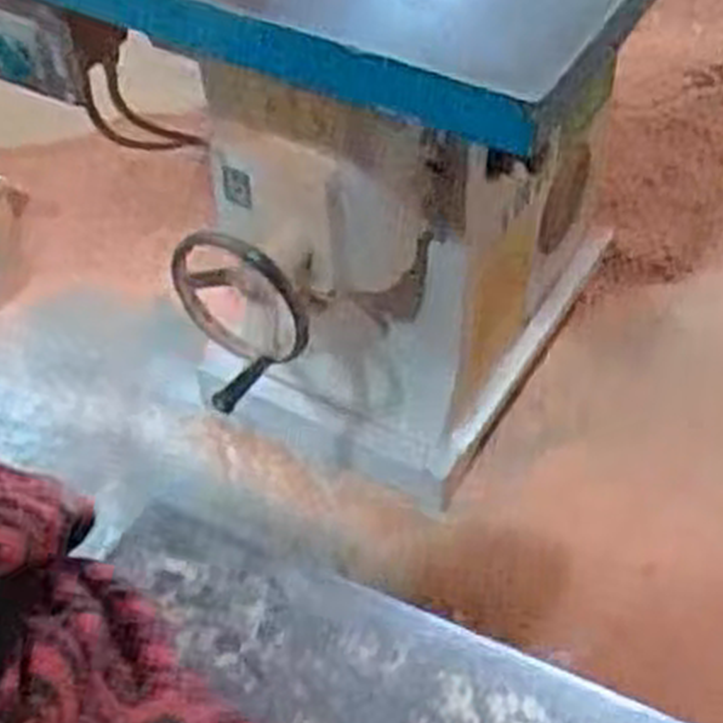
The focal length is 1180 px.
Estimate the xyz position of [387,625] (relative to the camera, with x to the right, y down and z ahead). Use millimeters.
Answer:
(12, 120, 555)

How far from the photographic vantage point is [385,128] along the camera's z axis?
1136 mm

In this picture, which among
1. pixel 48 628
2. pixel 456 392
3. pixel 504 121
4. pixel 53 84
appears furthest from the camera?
pixel 456 392

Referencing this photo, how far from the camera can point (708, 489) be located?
1590mm

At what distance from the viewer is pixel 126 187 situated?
1944 mm

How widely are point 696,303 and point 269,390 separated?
708 millimetres

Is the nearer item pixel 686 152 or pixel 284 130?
pixel 284 130

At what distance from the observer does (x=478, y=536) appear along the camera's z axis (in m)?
1.585

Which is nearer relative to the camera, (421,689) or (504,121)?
(421,689)

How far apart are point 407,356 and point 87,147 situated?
2.392 ft

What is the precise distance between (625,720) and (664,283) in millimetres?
1444

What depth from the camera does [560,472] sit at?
1630 millimetres

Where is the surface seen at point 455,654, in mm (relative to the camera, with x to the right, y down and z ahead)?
(43, 131, 544)

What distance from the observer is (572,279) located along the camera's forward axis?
1845 millimetres

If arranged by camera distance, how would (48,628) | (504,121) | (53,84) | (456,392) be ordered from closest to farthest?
(48,628), (504,121), (53,84), (456,392)

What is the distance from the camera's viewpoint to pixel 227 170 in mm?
1234

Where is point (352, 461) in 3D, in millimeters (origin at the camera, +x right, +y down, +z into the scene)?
(-10, 135, 1638)

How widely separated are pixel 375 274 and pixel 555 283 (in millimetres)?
574

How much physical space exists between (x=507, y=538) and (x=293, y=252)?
51.9cm

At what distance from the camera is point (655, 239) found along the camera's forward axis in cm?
190.2

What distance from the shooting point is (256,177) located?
124.5cm

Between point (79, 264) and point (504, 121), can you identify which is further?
point (79, 264)

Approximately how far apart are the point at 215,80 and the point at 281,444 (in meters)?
0.626
